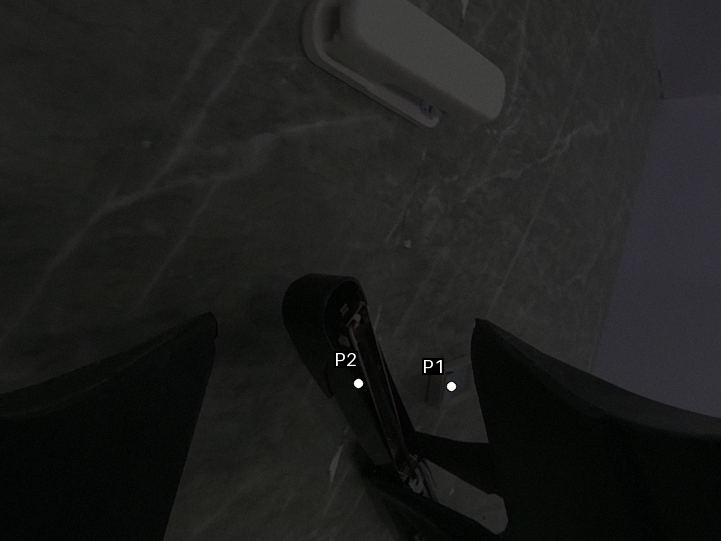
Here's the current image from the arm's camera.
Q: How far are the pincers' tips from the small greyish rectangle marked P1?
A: About 20.9 cm
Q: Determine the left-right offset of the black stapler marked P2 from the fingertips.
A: Right: 0.6 cm
